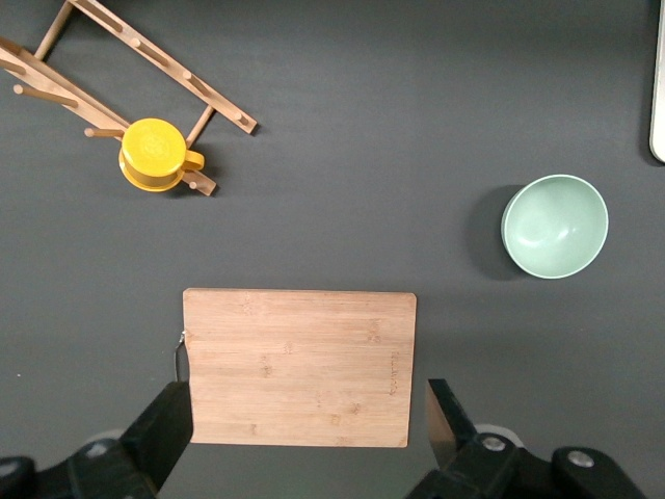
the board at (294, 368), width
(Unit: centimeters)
around 32.5 cm

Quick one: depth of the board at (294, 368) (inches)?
around 23.1 in

